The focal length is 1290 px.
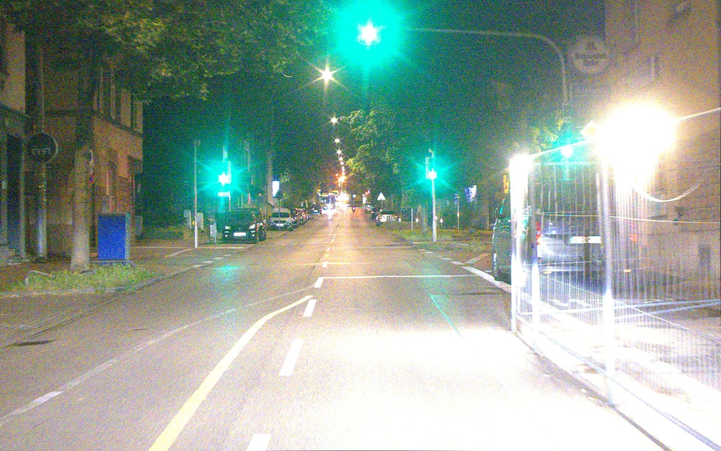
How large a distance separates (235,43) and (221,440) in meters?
18.7

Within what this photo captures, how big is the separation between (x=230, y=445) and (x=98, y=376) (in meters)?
4.23

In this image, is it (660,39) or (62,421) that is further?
(660,39)

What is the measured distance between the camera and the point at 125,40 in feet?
73.3

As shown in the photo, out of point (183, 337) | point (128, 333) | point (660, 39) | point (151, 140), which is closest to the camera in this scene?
point (183, 337)

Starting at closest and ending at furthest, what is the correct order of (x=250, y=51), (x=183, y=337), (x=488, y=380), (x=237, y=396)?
(x=237, y=396) < (x=488, y=380) < (x=183, y=337) < (x=250, y=51)

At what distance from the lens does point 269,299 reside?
21.3 meters

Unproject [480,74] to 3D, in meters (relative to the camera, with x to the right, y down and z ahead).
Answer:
(5.66, -6.72, 59.76)

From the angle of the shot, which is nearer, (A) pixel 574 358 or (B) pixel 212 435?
(B) pixel 212 435

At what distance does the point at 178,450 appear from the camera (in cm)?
814

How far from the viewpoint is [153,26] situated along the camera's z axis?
22.5 metres

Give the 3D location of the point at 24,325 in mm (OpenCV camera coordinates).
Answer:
(-4638, 1444, 17892)

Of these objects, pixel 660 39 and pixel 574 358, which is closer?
pixel 574 358

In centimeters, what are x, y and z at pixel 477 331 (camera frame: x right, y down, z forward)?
(145, 133, 1560)

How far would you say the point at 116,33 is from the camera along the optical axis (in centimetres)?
2211

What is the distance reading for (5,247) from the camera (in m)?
30.0

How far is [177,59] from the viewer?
27.6 meters

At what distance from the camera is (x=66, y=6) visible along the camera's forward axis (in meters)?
22.1

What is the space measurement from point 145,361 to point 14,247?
1864 cm

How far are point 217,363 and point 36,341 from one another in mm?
4072

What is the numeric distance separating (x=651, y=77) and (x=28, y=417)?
21.2m

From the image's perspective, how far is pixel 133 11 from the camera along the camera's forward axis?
2258 centimetres

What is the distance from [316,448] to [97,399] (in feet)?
9.65
